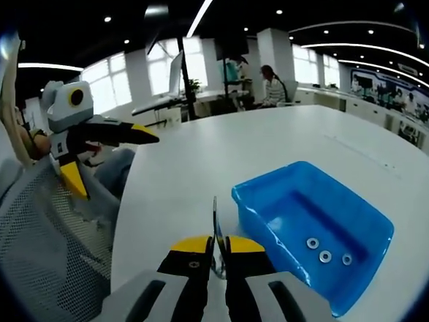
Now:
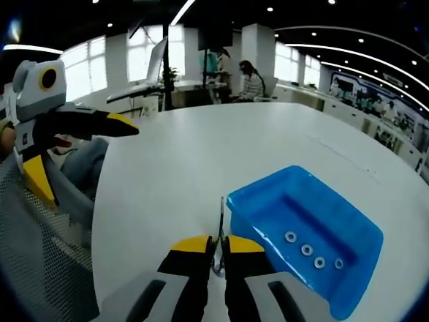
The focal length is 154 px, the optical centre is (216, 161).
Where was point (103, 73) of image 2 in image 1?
[126, 88]
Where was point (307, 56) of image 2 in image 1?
[324, 56]
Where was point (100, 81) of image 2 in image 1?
[124, 95]
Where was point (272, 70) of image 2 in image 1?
[292, 74]
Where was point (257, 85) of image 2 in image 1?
[278, 91]
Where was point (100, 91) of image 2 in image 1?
[125, 105]
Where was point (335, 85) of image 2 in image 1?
[355, 82]
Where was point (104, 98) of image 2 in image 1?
[129, 111]
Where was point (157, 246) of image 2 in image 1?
[172, 235]
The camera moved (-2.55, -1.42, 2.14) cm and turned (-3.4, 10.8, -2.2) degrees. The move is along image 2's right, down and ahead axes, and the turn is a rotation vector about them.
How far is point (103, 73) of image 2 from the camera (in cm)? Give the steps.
Same point in image 1: (126, 88)
Lens distortion: too large to triangulate
Estimated depth: about 270.8 cm
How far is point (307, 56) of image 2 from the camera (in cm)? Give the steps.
Same point in image 1: (324, 56)
Lens distortion: too large to triangulate
Estimated depth: about 436.3 cm
